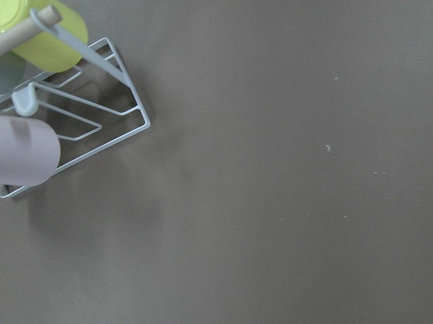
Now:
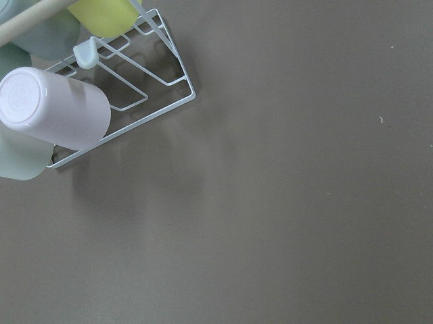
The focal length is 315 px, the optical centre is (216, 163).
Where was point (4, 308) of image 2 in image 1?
out of view
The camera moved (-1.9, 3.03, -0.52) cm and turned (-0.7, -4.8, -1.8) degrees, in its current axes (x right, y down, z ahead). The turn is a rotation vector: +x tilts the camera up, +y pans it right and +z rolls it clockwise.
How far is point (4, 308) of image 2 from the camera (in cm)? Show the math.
Match in image 1: out of view, so can't triangulate
Depth by eye ≈ 44.5 cm
